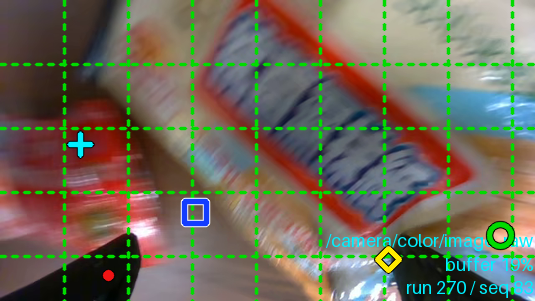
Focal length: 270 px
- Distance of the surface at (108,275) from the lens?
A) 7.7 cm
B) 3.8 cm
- A) 7.7 cm
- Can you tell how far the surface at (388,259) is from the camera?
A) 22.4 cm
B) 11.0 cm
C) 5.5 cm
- B) 11.0 cm
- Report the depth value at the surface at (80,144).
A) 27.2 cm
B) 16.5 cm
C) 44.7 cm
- B) 16.5 cm
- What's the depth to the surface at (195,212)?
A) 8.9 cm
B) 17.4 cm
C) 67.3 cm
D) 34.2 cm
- B) 17.4 cm
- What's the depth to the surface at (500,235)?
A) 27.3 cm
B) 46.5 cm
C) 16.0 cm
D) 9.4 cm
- D) 9.4 cm
